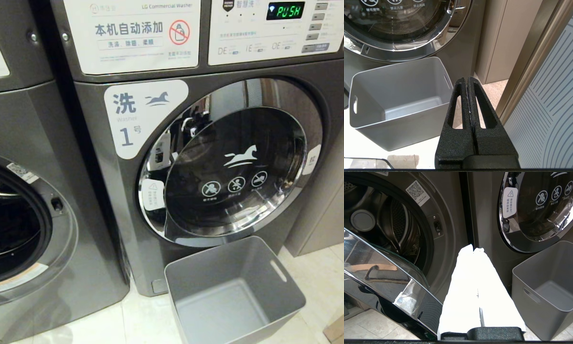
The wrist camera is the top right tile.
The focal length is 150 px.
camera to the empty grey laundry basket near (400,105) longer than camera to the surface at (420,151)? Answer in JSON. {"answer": true}
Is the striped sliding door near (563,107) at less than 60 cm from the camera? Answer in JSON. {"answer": true}
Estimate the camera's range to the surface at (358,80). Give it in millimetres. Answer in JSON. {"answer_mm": 605}
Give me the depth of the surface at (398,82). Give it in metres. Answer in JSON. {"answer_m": 0.710}
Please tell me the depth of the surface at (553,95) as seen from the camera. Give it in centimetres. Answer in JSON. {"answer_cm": 34.1}
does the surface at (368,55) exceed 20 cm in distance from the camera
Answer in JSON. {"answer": true}
